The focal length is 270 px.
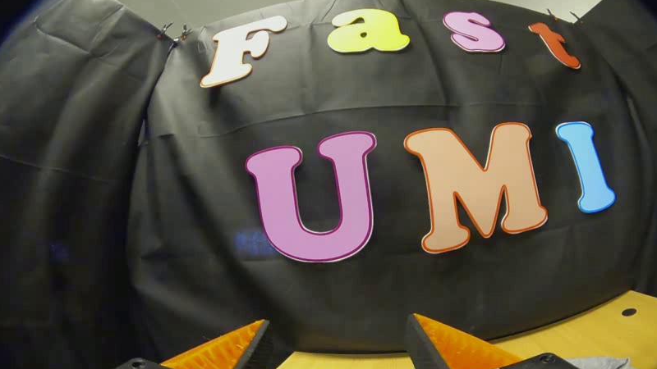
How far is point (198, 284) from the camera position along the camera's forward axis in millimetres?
607

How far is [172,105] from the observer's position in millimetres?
747

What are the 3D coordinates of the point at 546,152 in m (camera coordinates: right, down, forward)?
(0.614, -0.118, 0.553)

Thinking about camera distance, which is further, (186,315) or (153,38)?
(153,38)

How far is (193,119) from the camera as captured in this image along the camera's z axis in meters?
0.734

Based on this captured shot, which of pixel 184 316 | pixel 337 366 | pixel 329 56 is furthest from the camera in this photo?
pixel 329 56

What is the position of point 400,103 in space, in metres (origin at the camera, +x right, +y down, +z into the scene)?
(0.184, -0.241, 0.637)

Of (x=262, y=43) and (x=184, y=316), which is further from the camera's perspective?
(x=262, y=43)

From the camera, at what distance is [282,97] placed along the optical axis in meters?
0.698

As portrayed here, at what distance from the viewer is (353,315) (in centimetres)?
56.4

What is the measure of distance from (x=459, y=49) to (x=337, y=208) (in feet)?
2.263

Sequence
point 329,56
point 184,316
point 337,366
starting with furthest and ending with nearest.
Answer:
point 329,56 → point 184,316 → point 337,366

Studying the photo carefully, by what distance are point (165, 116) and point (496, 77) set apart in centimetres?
106.1

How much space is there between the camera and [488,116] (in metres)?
0.602

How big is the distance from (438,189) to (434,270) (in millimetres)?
217

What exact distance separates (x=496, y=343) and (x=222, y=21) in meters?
1.620

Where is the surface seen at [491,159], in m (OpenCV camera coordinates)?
(0.409, -0.079, 0.570)

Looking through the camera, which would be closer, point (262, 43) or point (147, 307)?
point (147, 307)

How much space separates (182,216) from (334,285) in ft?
1.525

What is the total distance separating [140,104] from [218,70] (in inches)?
12.00

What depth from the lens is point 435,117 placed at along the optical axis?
62.0cm

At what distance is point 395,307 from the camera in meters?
0.548

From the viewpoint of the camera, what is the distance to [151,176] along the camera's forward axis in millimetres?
678
